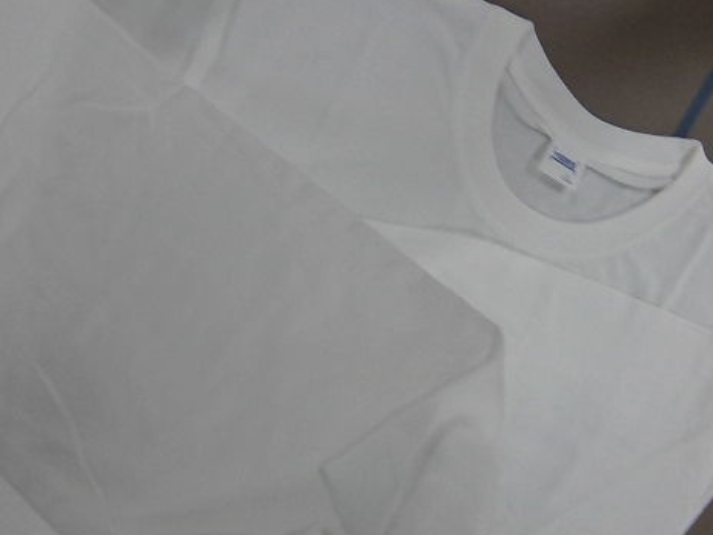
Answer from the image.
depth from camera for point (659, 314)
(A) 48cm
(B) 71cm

A

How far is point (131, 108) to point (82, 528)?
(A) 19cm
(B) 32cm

A

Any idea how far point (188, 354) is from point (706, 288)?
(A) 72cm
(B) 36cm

B

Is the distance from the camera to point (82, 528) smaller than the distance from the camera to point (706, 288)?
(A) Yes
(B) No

A

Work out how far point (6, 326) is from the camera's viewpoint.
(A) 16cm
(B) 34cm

B

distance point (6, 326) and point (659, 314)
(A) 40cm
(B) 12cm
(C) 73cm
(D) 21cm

A

